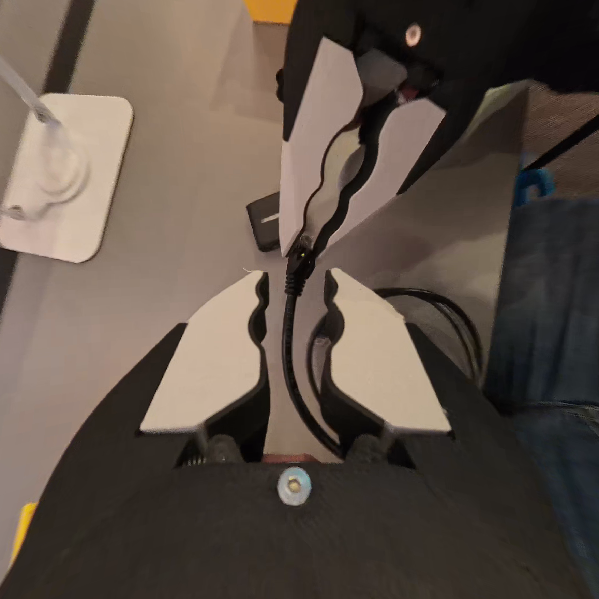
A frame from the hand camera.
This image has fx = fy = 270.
1. whether the spot at (469, 156) is farther from the viewer than the white stand at (64, 180)
Return a boolean.
false
2. The spot at (293, 122) is how far from the white stand at (64, 180)? Roughly is fine.
39 cm
3. At what distance from the camera does the spot at (342, 86) appear? Roughly is fine.
12 cm
4. Measure how far the spot at (342, 86) and the spot at (550, 7) are from each other. Roughly is fine.
17 cm
5. What depth does the camera see the spot at (239, 440) at? Roughly is fine.
7 cm
6. I'd like the distance from the camera to the spot at (550, 7). Roughly is fine.
17 cm
